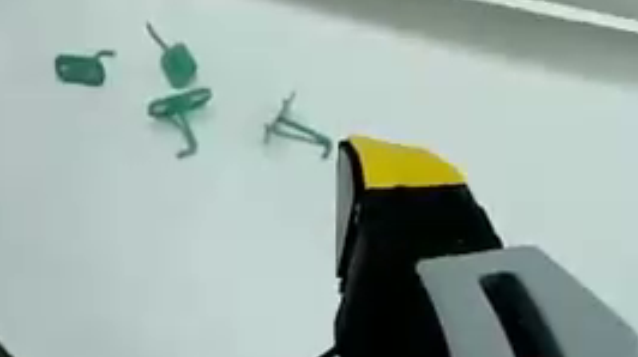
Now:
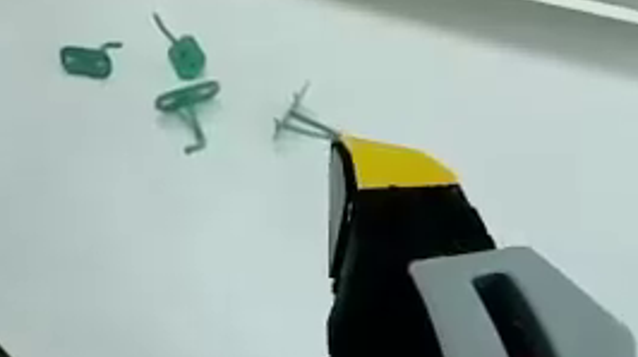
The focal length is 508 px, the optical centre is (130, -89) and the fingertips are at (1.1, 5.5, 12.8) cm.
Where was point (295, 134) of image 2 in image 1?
[285, 139]
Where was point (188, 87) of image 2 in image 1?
[180, 94]
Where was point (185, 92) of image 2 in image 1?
[178, 99]
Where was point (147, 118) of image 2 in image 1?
[140, 125]
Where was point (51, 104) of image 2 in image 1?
[46, 111]
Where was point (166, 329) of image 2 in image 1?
[161, 329]
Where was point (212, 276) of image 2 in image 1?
[205, 277]
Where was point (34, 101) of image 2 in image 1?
[29, 108]
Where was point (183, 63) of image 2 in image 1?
[175, 71]
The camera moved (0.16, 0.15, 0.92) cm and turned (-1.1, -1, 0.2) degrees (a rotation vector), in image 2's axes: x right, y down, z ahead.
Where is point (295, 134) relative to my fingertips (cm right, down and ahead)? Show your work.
Match in image 1: (285, 139)
Lens distortion: too large to triangulate
Estimated depth ≈ 28.2 cm
Right of the camera ≈ 10.3 cm
Down from the camera ≈ 13.9 cm
Offset = (right, down, depth) − fingertips = (10.3, 13.9, 28.2) − (1.1, 5.5, 12.8) = (9.2, 8.4, 15.4) cm
Between the fingers? no
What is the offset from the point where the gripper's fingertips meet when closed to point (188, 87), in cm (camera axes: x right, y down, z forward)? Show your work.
Match in image 1: (180, 94)
Lens distortion: small
Without the rotation = (180, 94) rotated by (1.1, 1, -0.2) degrees = (189, 83)
Disparity in y = 83 − 87 = -4 px, too small to triangulate
Estimated depth ≈ 32.0 cm
Right of the camera ≈ 3.8 cm
Down from the camera ≈ 11.7 cm
Offset = (right, down, depth) − fingertips = (3.8, 11.7, 32.0) − (1.1, 5.5, 12.8) = (2.7, 6.2, 19.2) cm
Between the fingers? no
